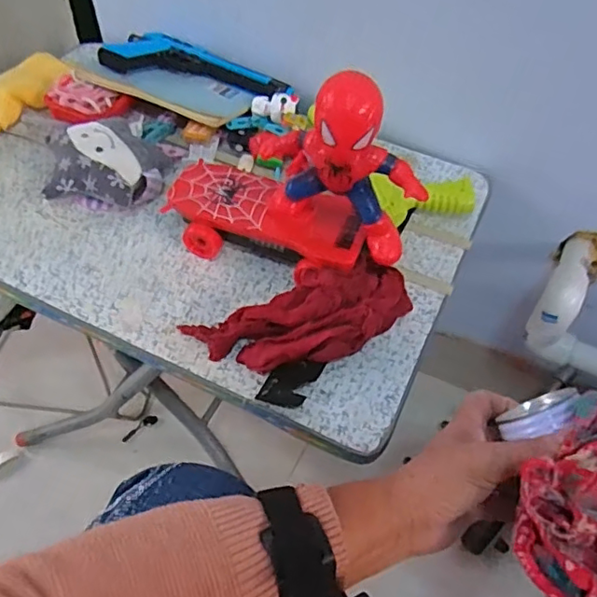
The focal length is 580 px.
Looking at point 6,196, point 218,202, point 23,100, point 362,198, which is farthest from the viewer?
point 23,100

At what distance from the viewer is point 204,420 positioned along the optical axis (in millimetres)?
796

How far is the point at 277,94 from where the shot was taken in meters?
0.686

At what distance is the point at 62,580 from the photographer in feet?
0.929

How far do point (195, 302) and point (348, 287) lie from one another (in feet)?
0.476

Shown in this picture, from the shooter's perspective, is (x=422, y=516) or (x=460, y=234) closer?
(x=422, y=516)

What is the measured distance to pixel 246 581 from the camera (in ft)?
1.017

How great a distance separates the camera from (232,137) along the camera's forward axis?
68.1cm

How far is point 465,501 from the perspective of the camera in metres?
0.355

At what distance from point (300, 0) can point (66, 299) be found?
0.526m

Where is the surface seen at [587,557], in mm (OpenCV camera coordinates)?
(161, 144, 324)

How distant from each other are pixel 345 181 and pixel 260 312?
132mm

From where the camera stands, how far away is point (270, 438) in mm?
927

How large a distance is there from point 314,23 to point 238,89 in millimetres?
188

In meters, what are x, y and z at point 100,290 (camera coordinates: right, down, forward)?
(-0.186, -0.007, 0.540)

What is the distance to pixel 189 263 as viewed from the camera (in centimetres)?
56.8

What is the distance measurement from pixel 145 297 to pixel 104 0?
0.464 metres

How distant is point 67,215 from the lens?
23.28 inches

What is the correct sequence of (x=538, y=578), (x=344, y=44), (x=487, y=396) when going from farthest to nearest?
(x=344, y=44)
(x=487, y=396)
(x=538, y=578)

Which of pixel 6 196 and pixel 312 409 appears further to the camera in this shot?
pixel 6 196

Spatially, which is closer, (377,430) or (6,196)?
(377,430)

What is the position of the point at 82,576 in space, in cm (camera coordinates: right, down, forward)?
(-10.6, 13.6, 28.4)

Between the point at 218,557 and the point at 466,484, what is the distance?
0.154 meters
